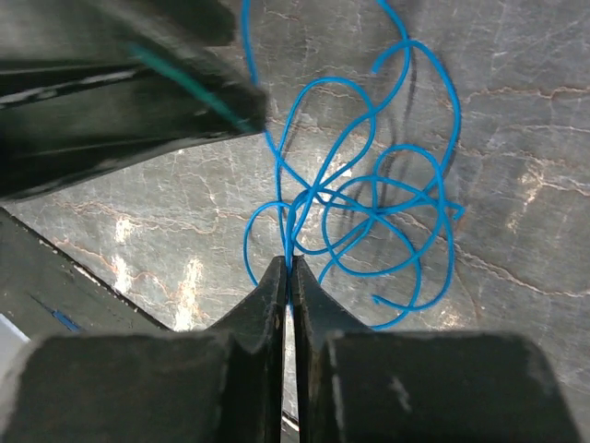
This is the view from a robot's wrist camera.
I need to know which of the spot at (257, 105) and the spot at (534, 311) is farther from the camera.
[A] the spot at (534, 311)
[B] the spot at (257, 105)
[A]

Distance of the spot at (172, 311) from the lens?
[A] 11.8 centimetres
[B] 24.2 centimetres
[B]

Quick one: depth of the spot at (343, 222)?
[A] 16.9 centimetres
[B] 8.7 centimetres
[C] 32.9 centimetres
[A]

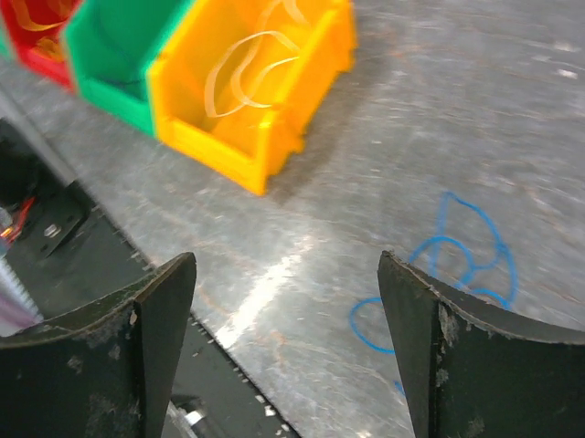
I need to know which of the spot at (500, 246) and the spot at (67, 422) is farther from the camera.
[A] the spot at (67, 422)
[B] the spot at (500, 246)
[B]

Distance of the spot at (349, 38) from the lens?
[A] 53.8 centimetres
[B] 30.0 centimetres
[B]

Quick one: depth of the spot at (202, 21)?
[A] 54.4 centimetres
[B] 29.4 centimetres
[B]

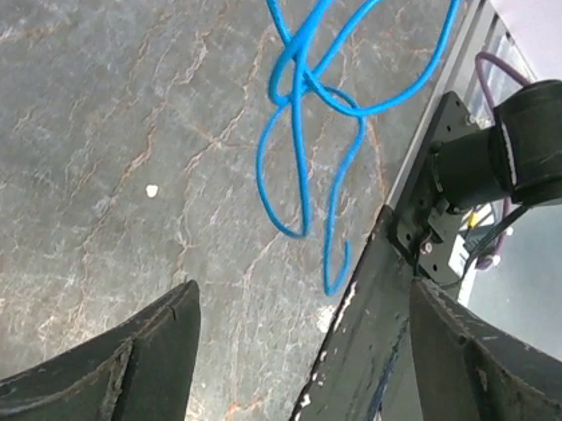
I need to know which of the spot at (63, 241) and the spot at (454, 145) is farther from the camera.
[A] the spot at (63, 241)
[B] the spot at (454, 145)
[B]

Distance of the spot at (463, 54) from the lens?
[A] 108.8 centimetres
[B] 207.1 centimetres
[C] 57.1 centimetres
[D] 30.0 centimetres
[C]

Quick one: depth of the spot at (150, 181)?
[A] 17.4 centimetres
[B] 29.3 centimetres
[B]

